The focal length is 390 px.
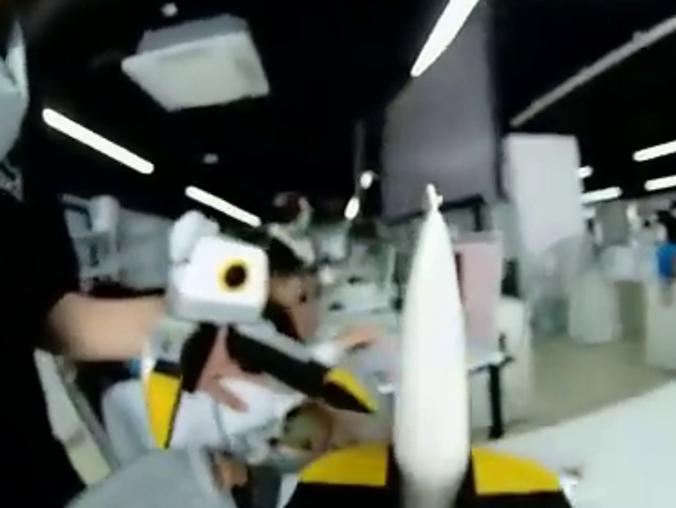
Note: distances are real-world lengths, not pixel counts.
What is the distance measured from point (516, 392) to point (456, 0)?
2311 millimetres

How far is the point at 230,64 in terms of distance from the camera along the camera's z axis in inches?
97.27

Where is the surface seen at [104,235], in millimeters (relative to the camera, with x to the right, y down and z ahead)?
(-3199, -270, 4543)

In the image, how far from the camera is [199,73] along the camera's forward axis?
8.204ft

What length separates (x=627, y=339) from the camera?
2802mm

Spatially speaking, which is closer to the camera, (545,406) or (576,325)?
(545,406)

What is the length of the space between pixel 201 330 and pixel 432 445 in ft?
0.830

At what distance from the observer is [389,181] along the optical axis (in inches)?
43.43

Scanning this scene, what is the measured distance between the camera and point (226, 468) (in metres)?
0.714

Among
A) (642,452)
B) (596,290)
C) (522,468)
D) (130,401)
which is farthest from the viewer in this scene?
(596,290)

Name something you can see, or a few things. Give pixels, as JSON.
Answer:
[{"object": "long white tube", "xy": [432, 361]}]

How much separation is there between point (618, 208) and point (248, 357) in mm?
5490

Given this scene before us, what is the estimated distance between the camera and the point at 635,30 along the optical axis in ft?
6.736

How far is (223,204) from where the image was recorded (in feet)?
18.138

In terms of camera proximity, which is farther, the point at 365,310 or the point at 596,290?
the point at 596,290

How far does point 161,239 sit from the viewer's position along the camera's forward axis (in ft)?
17.104

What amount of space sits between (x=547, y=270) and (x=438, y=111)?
12.136 ft

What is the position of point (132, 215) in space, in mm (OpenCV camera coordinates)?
(-3005, -556, 4992)
